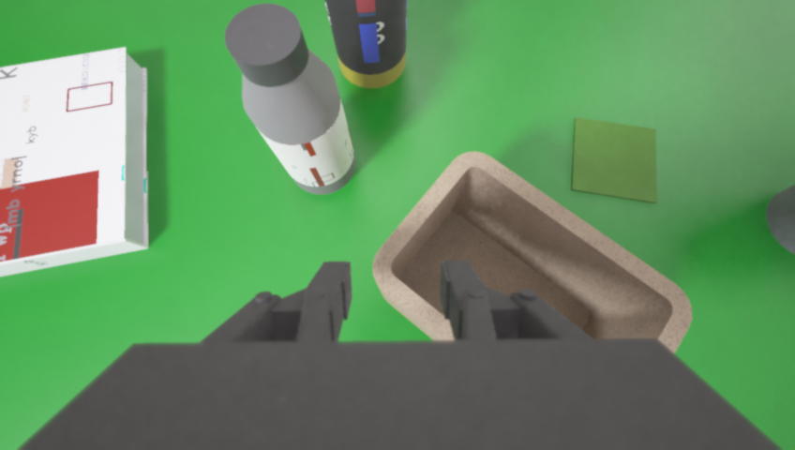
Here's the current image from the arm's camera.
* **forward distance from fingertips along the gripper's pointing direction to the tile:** 0.129 metres
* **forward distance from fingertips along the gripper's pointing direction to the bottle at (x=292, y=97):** 0.045 metres
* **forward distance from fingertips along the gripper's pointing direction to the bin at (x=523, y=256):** 0.083 metres
